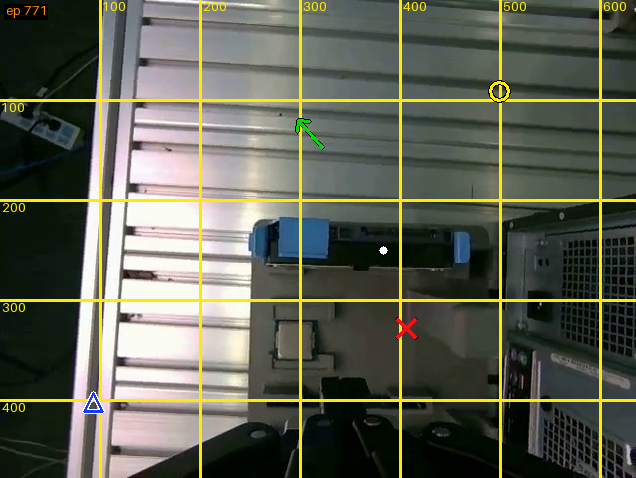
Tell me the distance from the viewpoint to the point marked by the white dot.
approx. 212 millimeters
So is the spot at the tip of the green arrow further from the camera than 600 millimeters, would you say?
no
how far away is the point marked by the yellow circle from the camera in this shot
approx. 379 millimeters
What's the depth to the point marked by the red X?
approx. 357 millimeters
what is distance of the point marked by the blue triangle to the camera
approx. 358 millimeters
